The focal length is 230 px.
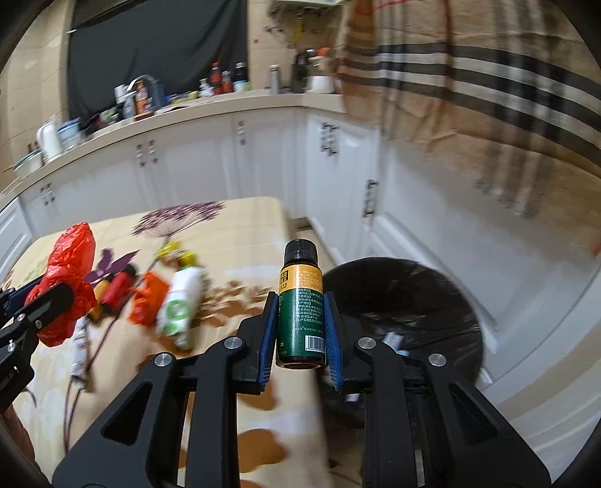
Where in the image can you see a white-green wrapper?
(180, 304)

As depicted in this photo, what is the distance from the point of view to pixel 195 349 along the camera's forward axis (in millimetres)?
169

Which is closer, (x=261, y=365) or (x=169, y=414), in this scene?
(x=169, y=414)

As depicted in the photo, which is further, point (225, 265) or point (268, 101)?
point (268, 101)

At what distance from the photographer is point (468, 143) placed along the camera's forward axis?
24.4 cm

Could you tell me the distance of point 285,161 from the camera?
3.646ft

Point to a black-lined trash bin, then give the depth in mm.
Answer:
[406,300], 376 mm

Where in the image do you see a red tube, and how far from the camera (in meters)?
(118, 287), 0.200 meters

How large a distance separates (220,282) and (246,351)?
172 millimetres

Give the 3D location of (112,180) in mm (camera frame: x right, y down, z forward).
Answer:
(-954, -308, 847)

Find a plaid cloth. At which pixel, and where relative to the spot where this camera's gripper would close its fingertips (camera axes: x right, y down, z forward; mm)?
[470, 83], offset (230, -255, 67)

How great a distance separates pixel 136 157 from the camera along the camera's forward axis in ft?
2.765

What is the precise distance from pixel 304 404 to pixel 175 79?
5.773ft

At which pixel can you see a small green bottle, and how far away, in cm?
(301, 312), 10.1 cm

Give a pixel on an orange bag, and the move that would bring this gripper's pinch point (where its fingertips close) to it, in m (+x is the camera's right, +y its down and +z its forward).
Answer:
[148, 300], offset (-0.144, 0.019, 0.048)

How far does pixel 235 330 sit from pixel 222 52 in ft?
5.546

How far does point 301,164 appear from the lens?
45.03 inches

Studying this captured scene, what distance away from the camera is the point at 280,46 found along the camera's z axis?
1125 millimetres

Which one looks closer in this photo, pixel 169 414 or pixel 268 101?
pixel 169 414

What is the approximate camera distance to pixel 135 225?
337mm

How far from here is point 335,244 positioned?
3.235 feet

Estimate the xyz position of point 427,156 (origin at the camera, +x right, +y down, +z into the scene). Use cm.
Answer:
(20.1, -13.7, 31.4)

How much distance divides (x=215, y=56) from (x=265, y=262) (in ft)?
5.272
